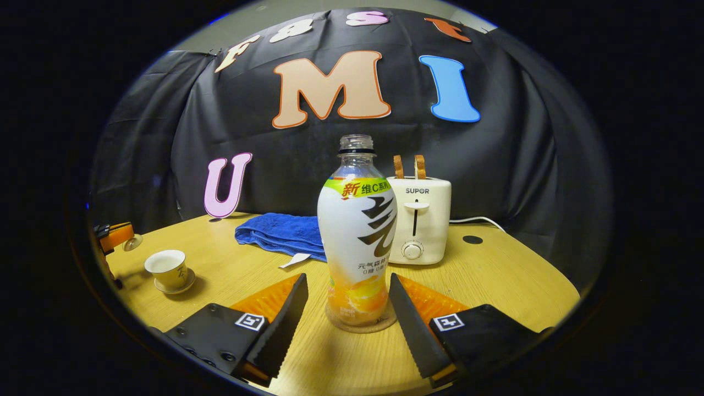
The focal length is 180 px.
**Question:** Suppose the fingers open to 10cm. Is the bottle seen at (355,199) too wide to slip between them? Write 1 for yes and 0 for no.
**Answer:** 0

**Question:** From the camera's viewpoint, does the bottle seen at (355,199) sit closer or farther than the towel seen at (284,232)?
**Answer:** Closer

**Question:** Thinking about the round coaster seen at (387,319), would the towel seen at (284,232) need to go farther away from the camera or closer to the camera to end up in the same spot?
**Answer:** Closer

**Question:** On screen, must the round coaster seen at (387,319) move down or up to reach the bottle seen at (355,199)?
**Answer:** Up

